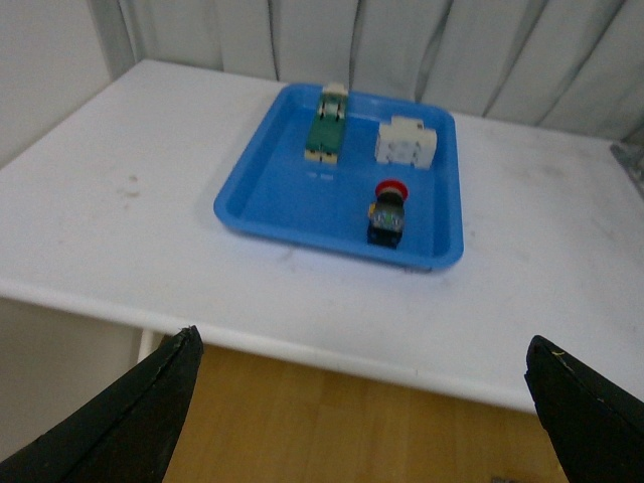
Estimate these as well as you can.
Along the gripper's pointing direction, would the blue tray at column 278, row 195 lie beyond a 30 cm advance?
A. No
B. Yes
B.
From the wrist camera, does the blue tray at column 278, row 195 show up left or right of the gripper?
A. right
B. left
B.
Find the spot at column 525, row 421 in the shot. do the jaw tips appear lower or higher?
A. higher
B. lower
A.
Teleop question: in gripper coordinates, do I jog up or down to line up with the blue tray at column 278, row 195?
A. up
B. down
B.
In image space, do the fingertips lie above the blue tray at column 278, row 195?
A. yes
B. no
B.
